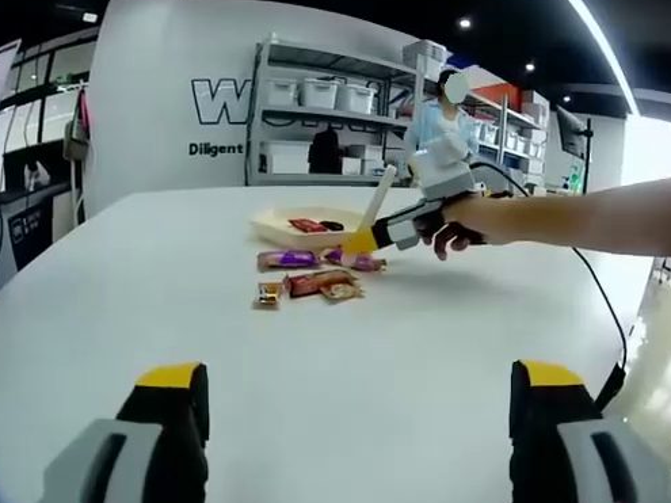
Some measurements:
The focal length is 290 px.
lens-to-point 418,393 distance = 0.2 metres
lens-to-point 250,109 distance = 2.3 metres
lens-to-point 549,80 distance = 3.2 metres
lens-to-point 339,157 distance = 2.4 metres
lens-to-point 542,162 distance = 3.6 metres
